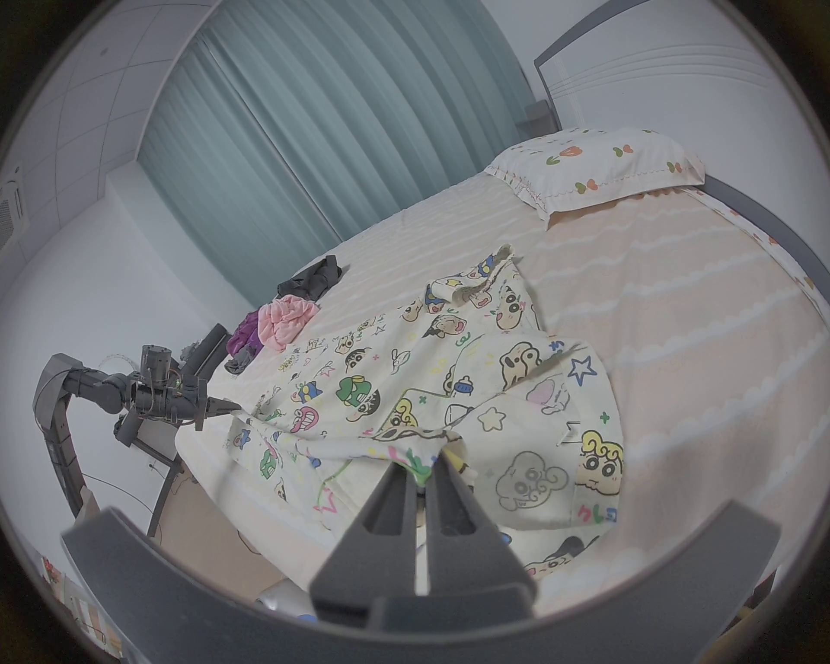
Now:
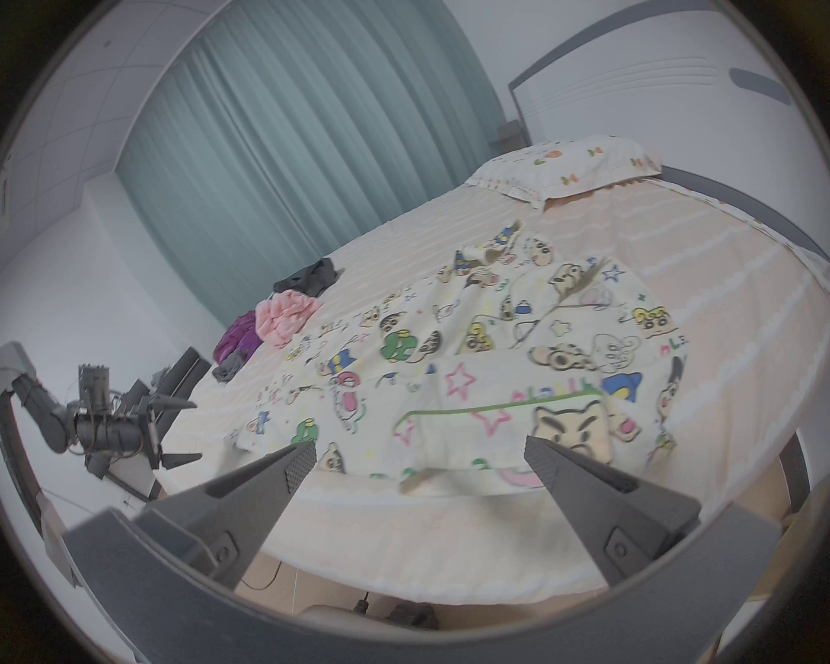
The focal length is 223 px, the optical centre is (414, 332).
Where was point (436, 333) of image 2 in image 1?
[376, 394]
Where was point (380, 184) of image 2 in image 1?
[398, 168]
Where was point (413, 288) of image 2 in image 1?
[385, 319]
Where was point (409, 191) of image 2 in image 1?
[429, 175]
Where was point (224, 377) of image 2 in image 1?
[235, 370]
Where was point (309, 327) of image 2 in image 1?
[302, 336]
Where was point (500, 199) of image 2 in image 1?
[511, 200]
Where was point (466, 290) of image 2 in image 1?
[423, 341]
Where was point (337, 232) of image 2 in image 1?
[357, 215]
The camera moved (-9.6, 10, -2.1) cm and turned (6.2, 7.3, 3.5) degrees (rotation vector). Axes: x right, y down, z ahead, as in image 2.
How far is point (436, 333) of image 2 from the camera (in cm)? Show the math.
Same point in image 1: (376, 394)
Lens distortion: small
With the camera's turn undone = (376, 394) rotated by (-6.2, -7.3, -3.5) degrees = (349, 427)
Shift in y = 427 − 333 = 94 px
Pixels from centre = 427 − 332 = 95 px
Depth = (focal length × move down − pixels from centre × move ahead) ÷ shift = (223 × 10 − 95 × (-2.1)) ÷ 94 = (2230 − (-199.5)) ÷ 94 = 2429.5 ÷ 94 = 25.8 cm
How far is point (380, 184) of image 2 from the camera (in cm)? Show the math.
Same point in image 1: (398, 168)
Lens distortion: too large to triangulate
Depth ≈ 136.6 cm
